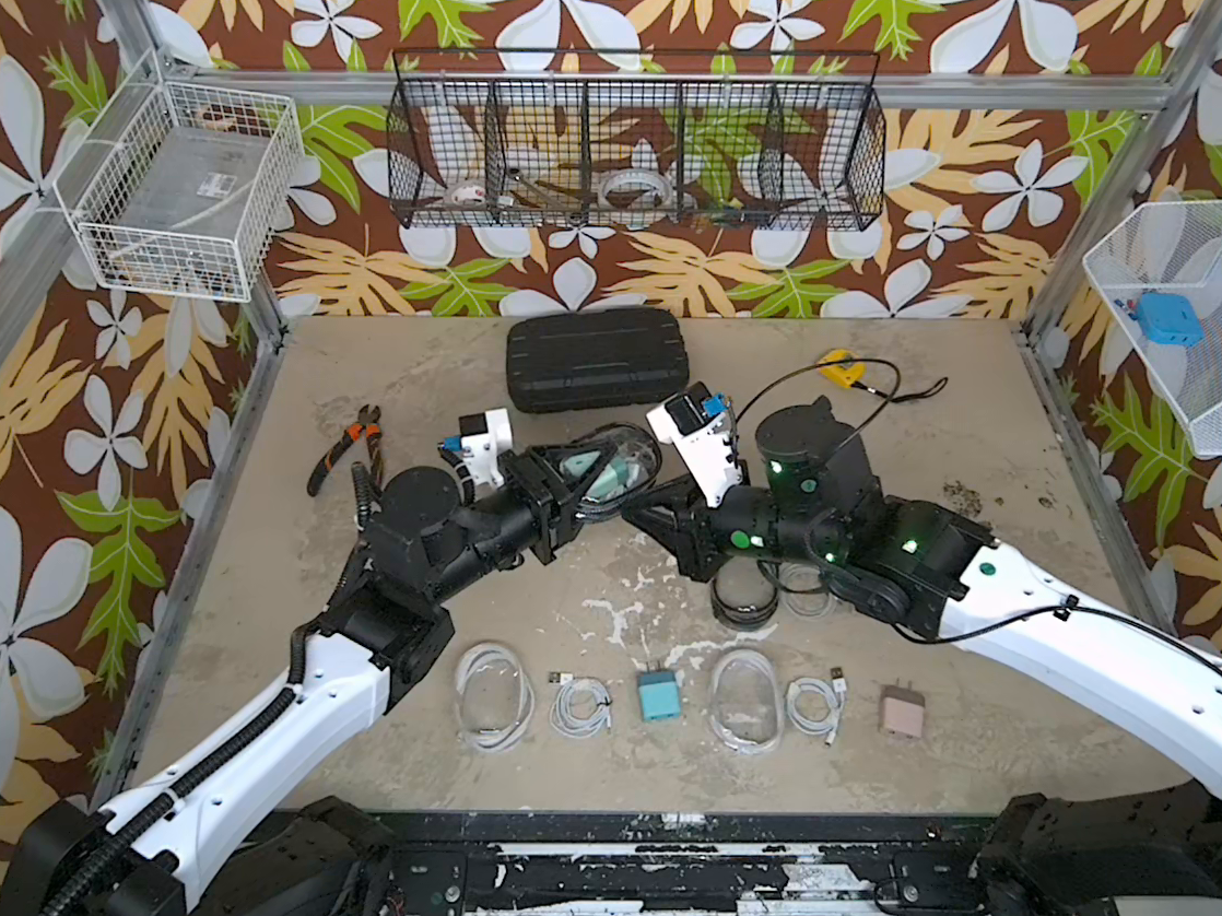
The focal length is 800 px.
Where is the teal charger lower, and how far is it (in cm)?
(659, 692), 86.4 cm
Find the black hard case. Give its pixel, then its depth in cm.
(554, 361), 111.7 cm
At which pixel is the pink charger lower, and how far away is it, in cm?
(903, 707), 85.5 cm
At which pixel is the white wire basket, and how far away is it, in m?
(186, 190), 0.870 m
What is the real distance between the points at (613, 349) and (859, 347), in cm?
38.3
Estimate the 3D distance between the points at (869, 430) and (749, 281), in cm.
28.8
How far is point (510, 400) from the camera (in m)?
1.113
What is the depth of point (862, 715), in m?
0.870
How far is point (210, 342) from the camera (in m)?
1.099
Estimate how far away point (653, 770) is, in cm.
83.5
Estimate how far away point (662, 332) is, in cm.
115.2
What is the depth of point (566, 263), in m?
1.192
